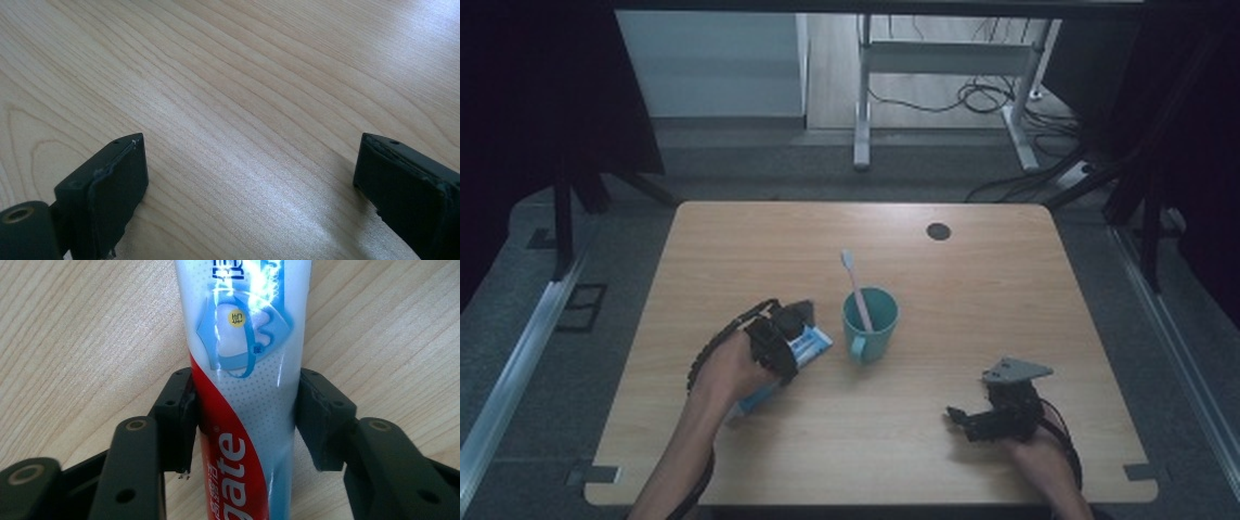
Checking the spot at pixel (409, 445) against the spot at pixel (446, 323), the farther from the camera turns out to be the spot at pixel (446, 323).
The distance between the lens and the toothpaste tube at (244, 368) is 2.8 inches.
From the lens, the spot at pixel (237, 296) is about 2.7 inches away.
